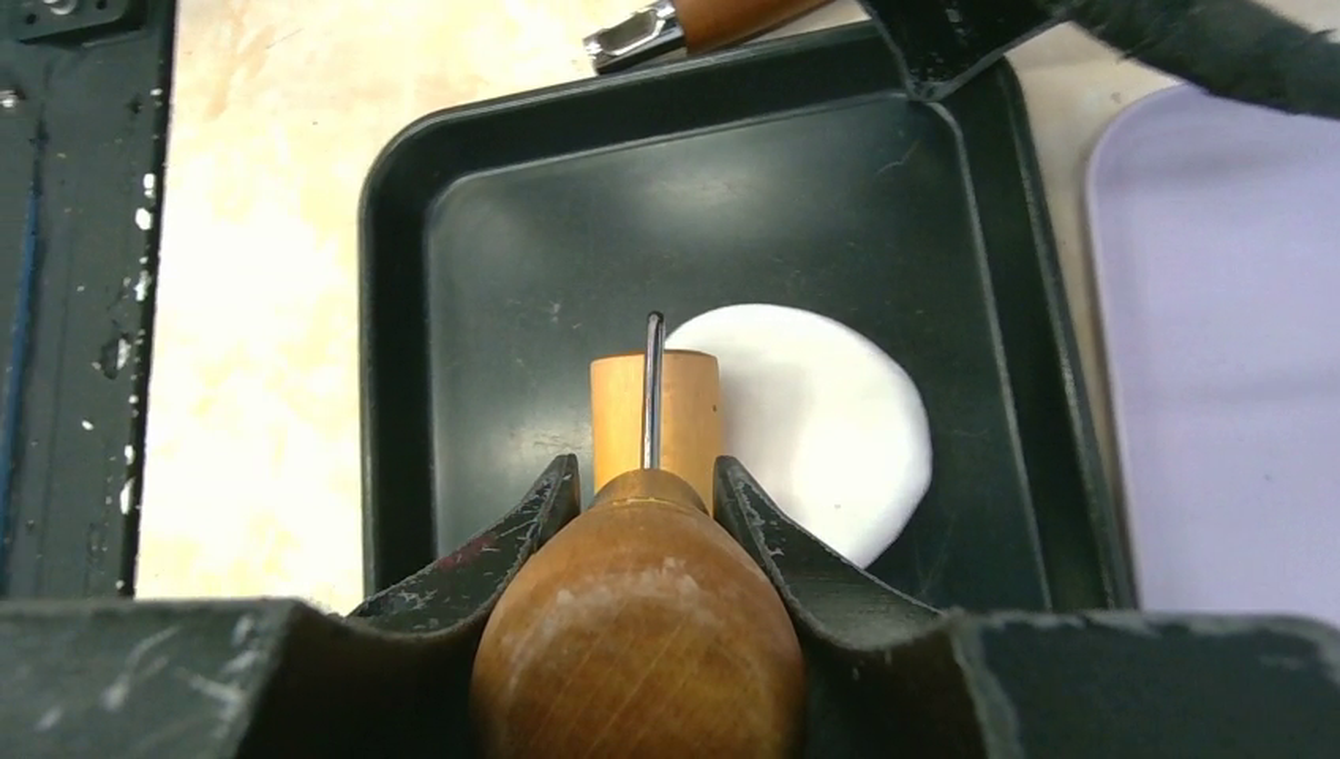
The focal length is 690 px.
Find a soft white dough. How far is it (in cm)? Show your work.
Position in the image: (820, 399)
Opposite edges: (713, 310), (912, 509)
Apparent span = √((912 - 713)² + (509 - 310)²) = 281 px
Real span ≈ 9.4 cm
Depth = focal length · real span / apparent span = 690 · 9.4 / 281 = 23.1 cm
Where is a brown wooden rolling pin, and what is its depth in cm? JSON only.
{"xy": [639, 663], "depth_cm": 6.2}
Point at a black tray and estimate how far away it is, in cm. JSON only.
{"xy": [732, 177], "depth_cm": 26.0}
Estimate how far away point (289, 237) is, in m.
0.296
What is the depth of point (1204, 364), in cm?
21.8
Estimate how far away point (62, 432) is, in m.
0.300
